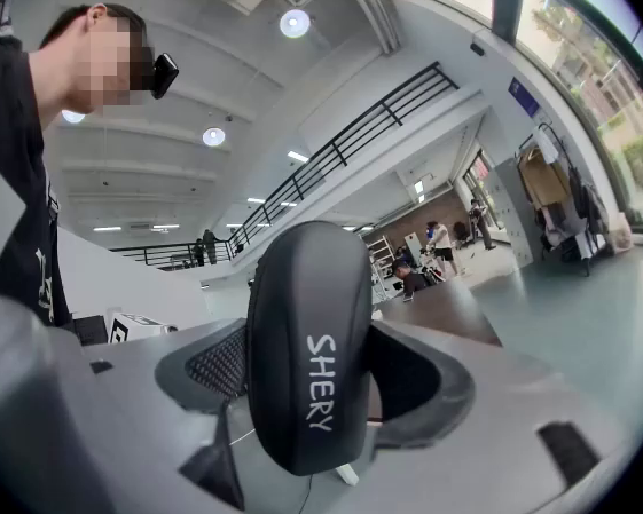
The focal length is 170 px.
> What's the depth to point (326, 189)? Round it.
Approximately 3.2 m.
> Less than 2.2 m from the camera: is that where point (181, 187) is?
No.
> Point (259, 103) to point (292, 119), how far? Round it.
Approximately 1.4 m.
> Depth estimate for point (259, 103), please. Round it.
Approximately 3.6 m.
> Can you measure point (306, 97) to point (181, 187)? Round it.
Approximately 5.5 m.
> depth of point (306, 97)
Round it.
Approximately 3.1 m.
